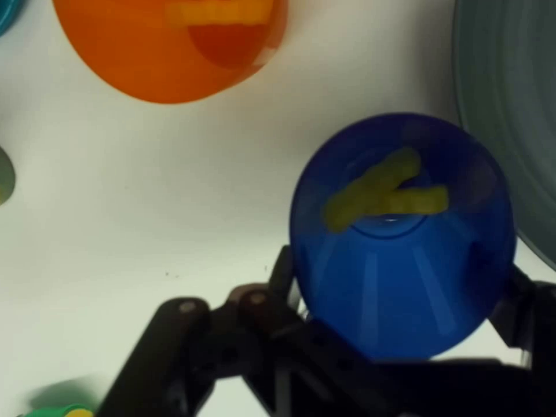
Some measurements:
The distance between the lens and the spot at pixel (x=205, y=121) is 0.229 m.
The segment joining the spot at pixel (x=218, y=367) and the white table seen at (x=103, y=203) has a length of 0.170 m.
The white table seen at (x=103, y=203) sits 0.255 m from the camera.
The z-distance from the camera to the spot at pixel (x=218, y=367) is 0.115 m.
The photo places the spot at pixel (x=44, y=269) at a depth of 0.277 m.
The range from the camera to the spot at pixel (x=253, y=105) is 0.221 m.
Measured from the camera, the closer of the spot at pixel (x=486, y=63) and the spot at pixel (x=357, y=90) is the spot at pixel (x=486, y=63).
